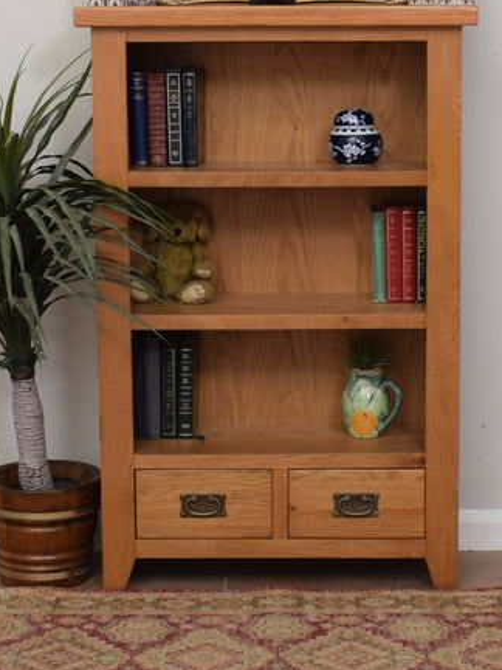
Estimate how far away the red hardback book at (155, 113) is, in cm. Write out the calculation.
Endpoints: (155, 72), (157, 167)
True size ≈ 21.6 cm
Apparent size = √((157 − 155)² + (167 − 72)²) = 95 px
Focal length ≈ 1260 px
Distance = focal length × true size / apparent size = 1260 × 21.6 / 95 = 286.5 cm
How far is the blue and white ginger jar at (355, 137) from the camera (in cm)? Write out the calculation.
Endpoints: (355, 107), (355, 166)
True size ≈ 13.4 cm
Apparent size = 166 − 107 = 59 px
Distance = focal length × true size / apparent size = 1260 × 13.4 / 59 = 286.2 cm
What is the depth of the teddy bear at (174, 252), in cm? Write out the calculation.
Endpoints: (181, 203), (181, 304)
True size ≈ 23.9 cm
Apparent size = 304 − 203 = 101 px
Distance = focal length × true size / apparent size = 1260 × 23.9 / 101 = 298.2 cm
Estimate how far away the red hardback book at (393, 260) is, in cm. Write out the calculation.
Endpoints: (392, 205), (394, 302)
True size ≈ 22.7 cm
Apparent size = √((394 − 392)² + (302 − 205)²) = 97 px
Distance = focal length × true size / apparent size = 1260 × 22.7 / 97 = 294.9 cm
